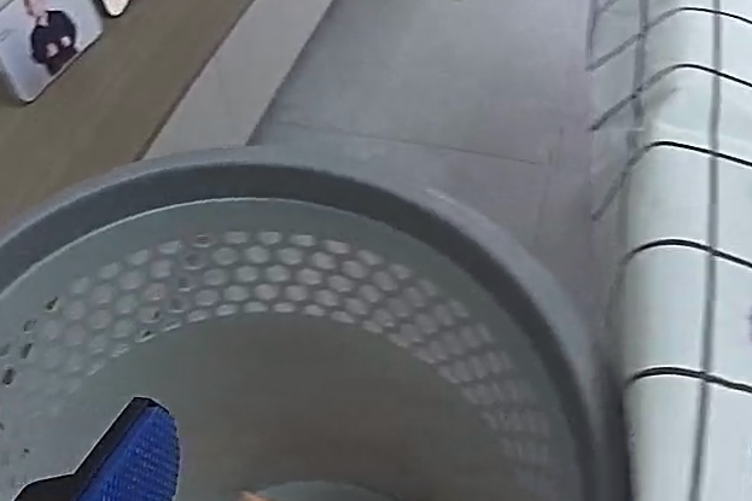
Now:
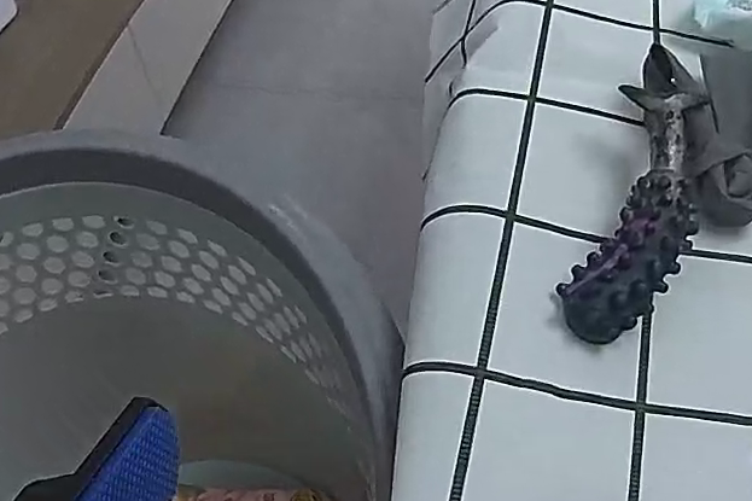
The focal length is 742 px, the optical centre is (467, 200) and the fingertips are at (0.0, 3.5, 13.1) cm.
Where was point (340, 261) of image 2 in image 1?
[544, 284]
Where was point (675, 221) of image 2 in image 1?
out of view
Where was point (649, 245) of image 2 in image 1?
out of view
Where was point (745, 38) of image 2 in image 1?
out of view
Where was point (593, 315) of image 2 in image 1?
out of view
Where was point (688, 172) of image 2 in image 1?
out of view
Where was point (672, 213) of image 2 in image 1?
out of view
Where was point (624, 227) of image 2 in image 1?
out of view
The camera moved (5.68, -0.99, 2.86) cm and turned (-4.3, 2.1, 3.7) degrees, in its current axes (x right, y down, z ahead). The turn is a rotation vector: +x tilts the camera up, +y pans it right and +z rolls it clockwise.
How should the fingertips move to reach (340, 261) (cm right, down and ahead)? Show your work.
Match in image 1: (544, 284)
Lens distortion: small
Without the rotation = (544, 284) rotated by (4.3, -2.1, -3.7) degrees = (520, 224)
Disparity in x = 520 - 340 = 180 px
Pixels from centre = 520 - 467 = 53 px
Depth = (focal length × move right - pixels from centre × move ahead) / disparity = (742 × 5.68 - 53 × 2.86) / 180 = (4214.56 - 151.58) / 180 = 4062.98 / 180 = 22.6 cm
Right of the camera = (x - centre x) × depth / focal length = (340 - 467) × 22.6 / 742 = -3.9 cm
Down from the camera = (y - centre y) × depth / focal length = (261 - 200) × 22.6 / 742 = 1.9 cm
Offset = (right, down, depth) - fingertips = (-3.9, 1.9, 22.6) - (0.0, 3.5, 13.1) = (-3.9, -1.6, 9.5) cm
Between the fingers? no
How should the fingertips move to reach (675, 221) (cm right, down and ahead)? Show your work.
Match in image 1: out of view, so can't triangulate
Estimated depth ≈ 17.8 cm
Right of the camera = (x - centre x) × depth / focal length = (675 - 467) × 17.8 / 742 = 5.0 cm
Down from the camera = (y - centre y) × depth / focal length = (221 - 200) × 17.8 / 742 = 0.5 cm
Offset = (right, down, depth) - fingertips = (5.0, 0.5, 17.8) - (0.0, 3.5, 13.1) = (5.0, -3.0, 4.7) cm
Between the fingers? no
